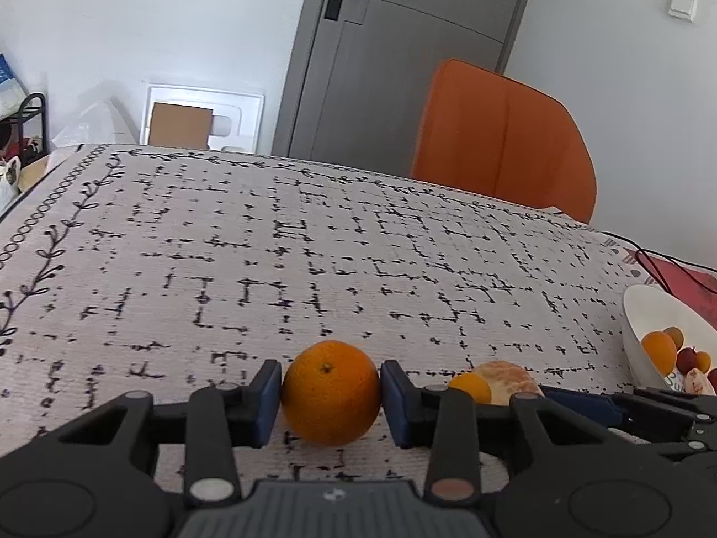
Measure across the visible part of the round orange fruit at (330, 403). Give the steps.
Real span ≈ 3.8 cm
Edge pixels: (330, 339), (330, 446)
Span in pixels = 446 - 339 = 107 px
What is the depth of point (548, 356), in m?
0.250
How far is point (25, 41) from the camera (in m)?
1.113
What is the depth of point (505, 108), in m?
0.717
